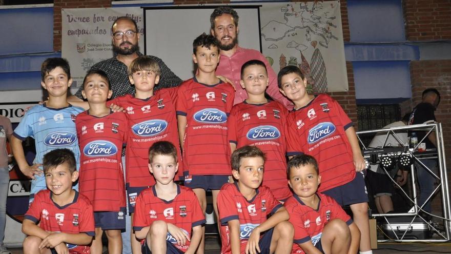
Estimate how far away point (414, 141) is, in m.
5.395
